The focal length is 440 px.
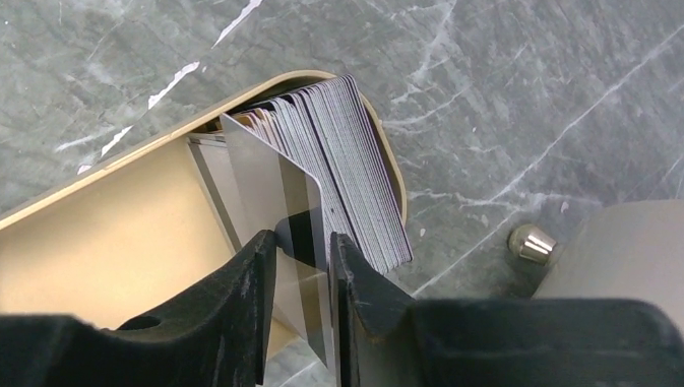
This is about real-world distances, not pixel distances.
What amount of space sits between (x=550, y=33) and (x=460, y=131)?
10.9 cm

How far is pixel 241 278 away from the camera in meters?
0.097

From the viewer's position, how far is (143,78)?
186mm

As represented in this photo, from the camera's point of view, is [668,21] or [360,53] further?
[668,21]

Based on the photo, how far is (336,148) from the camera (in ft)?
0.575

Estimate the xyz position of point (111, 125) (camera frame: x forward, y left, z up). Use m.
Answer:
(0.181, 0.098, 0.029)

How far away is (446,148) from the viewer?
28.0cm

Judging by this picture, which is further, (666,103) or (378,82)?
(666,103)

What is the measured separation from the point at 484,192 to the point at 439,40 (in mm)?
105

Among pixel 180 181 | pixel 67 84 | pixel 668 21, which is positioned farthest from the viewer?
pixel 668 21

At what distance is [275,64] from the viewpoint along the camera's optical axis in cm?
21.6

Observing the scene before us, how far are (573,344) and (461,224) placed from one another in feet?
0.882

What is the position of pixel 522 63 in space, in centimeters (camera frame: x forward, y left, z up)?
(30.7, -12.4, 9.0)

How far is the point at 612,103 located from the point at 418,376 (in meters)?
0.404

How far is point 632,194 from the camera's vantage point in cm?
39.7

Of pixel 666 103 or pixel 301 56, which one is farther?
pixel 666 103

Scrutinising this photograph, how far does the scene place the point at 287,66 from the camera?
0.720 feet

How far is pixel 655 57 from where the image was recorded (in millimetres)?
392

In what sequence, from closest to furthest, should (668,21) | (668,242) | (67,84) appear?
(67,84), (668,242), (668,21)

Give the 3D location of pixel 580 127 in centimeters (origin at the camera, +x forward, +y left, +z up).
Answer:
(34.9, -18.5, 5.1)

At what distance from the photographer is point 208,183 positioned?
7.61 inches

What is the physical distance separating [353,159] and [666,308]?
15.5 cm
